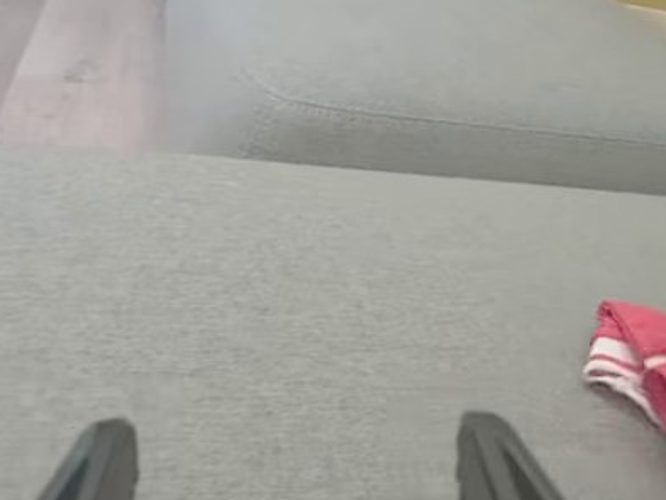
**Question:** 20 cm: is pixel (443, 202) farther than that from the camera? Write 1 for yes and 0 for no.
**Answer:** 1

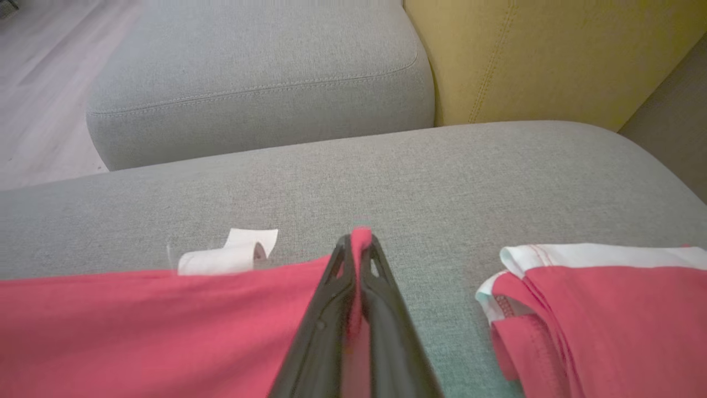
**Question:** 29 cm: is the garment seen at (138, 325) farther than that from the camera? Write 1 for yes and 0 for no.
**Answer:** 0

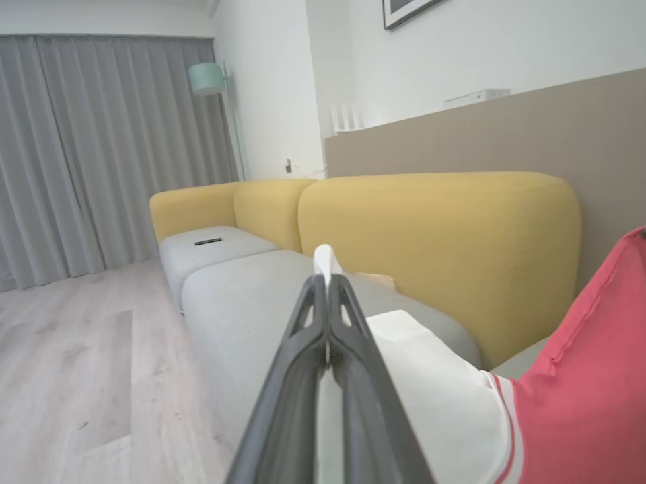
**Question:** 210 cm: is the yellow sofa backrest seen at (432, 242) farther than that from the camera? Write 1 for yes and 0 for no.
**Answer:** 0

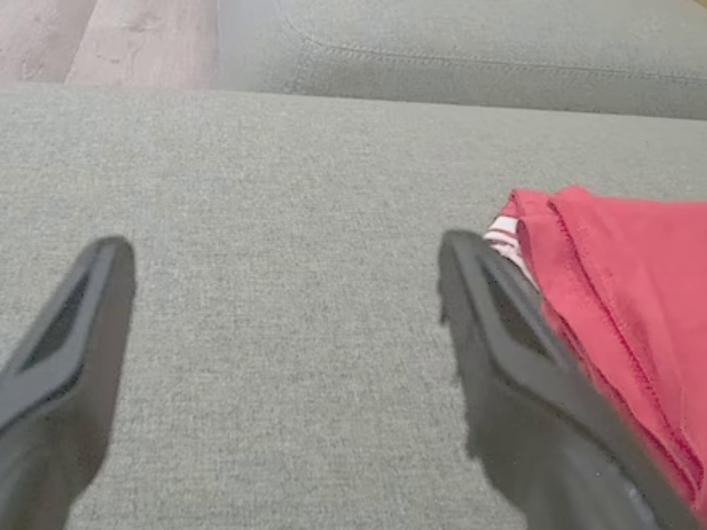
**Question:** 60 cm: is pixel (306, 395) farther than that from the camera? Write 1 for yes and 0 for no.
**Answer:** 0

